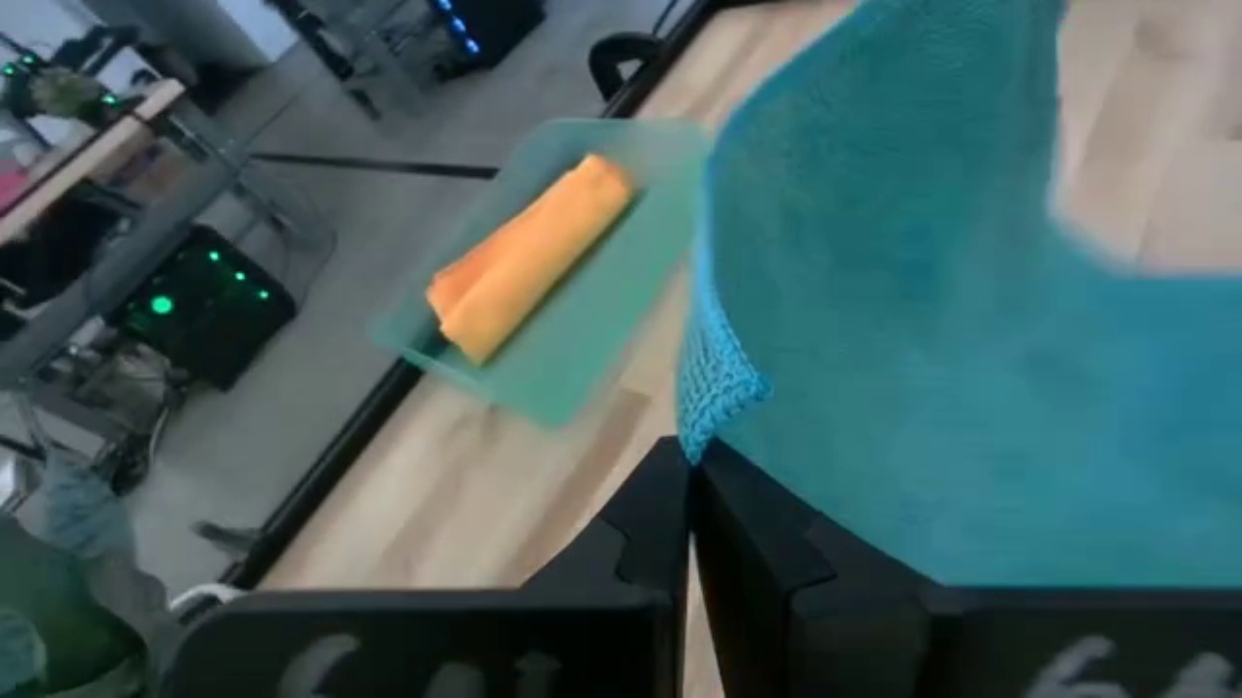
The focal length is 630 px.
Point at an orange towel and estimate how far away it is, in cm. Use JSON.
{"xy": [486, 291], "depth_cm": 49.3}
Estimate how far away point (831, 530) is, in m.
0.070
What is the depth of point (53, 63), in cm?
227.0
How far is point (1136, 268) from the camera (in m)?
0.325
